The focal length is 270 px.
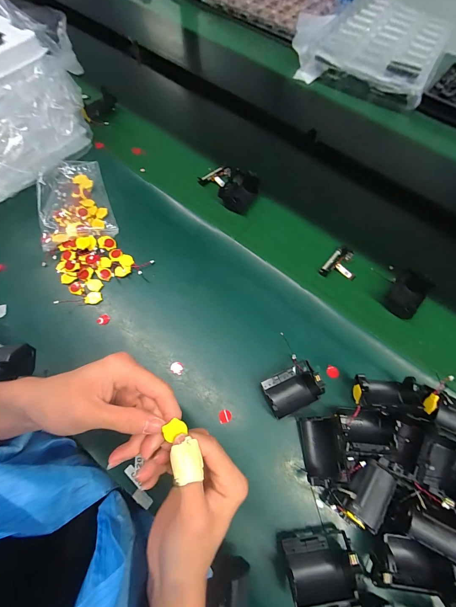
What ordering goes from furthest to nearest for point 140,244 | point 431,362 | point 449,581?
point 140,244, point 431,362, point 449,581

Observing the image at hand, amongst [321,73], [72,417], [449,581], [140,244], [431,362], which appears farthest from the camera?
[321,73]

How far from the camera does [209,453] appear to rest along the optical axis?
235mm

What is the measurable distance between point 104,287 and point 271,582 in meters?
0.43

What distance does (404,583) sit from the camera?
10.63 inches

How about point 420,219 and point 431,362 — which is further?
point 420,219

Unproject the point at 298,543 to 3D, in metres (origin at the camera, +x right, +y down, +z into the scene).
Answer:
(0.079, 0.268, 0.284)

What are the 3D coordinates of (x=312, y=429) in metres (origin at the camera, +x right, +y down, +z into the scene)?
(0.108, 0.163, 0.335)

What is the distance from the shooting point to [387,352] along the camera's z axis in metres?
0.37

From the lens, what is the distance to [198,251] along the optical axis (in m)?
0.44

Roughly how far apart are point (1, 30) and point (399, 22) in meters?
0.93

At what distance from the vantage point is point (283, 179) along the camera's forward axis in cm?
59.2

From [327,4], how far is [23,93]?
0.93 metres

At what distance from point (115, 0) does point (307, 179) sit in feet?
3.12

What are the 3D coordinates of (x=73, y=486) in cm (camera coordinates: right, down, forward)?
(-15.9, 19.1, 27.5)

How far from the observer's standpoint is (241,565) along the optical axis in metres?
0.25

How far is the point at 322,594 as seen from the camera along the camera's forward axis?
0.834 ft

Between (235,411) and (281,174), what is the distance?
495 millimetres

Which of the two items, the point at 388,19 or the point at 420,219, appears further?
the point at 388,19

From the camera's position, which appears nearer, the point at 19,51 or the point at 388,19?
the point at 19,51

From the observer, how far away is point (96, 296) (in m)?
0.42

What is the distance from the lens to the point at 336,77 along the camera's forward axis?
2.261 feet

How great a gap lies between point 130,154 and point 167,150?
0.292 feet
